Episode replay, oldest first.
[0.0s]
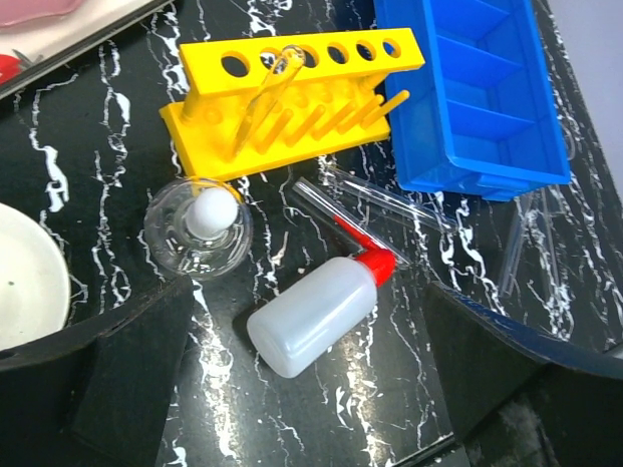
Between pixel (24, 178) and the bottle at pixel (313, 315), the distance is 9.3in.
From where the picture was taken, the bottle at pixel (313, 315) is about 11.9in away.
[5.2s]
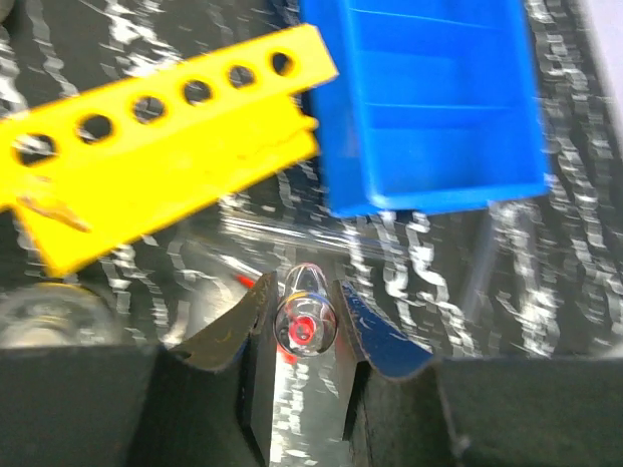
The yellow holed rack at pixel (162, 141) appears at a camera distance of 9.4in.
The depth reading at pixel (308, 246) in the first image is 14.8in.
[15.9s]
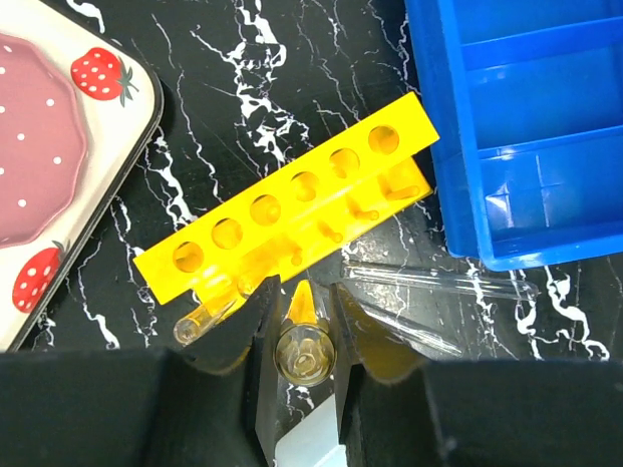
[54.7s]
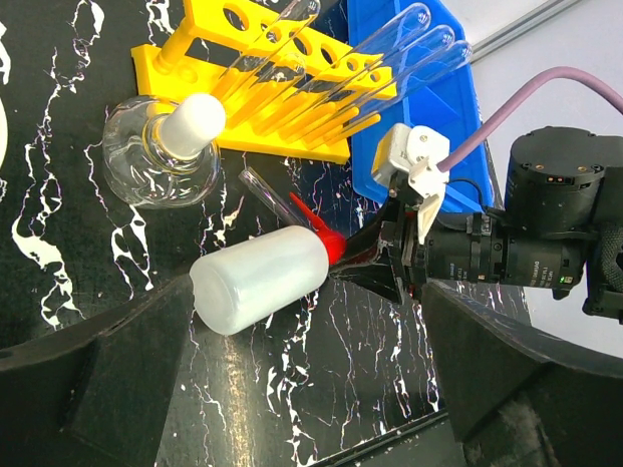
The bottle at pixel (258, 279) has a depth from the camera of 10.9in.
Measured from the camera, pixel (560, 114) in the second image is 20.3in away.
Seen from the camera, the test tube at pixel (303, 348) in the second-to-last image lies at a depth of 4.4in.
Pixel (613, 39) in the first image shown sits 27.5in from the camera.
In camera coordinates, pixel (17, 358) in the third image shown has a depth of 1.3in.
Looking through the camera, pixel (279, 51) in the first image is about 12.1in away.
